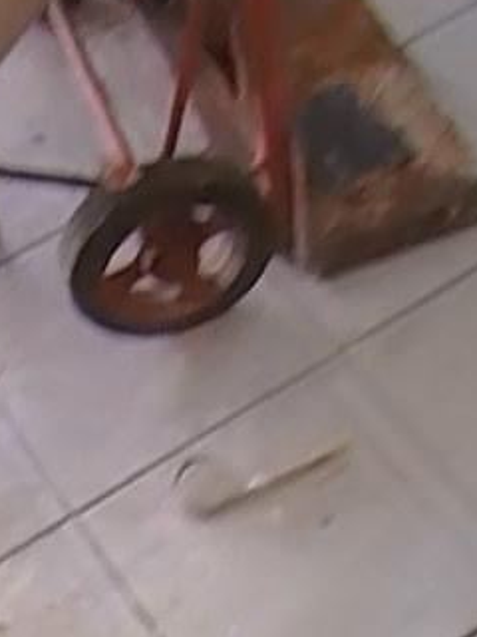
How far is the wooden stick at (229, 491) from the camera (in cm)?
106.2
